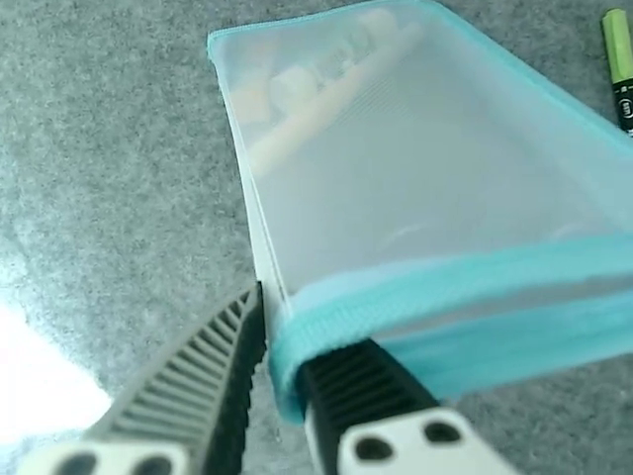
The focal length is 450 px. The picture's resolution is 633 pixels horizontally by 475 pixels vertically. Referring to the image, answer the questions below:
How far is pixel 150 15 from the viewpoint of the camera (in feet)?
0.803

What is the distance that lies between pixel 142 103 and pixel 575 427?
0.298 m

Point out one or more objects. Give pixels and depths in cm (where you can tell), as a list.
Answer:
- green marker (618, 59): 23.2 cm
- pouch (415, 198)

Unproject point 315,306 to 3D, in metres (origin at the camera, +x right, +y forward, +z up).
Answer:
(0.000, 0.107, -0.016)

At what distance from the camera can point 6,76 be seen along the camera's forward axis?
0.810 feet

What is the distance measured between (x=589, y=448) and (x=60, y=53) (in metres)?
0.365

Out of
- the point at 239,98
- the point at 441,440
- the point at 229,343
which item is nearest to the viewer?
the point at 441,440

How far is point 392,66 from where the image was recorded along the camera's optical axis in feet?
0.783

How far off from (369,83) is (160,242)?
0.142 m

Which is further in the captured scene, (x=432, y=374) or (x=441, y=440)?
(x=432, y=374)

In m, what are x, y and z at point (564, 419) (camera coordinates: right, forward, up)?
(0.137, 0.247, -0.098)

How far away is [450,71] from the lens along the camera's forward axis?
23.5 cm

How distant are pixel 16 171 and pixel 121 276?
8.2cm

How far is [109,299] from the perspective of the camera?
248 millimetres

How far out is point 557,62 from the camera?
0.240m

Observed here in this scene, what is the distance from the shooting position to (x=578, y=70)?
24.0 cm

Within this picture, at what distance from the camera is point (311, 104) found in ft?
0.761

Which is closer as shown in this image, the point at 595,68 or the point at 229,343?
the point at 229,343
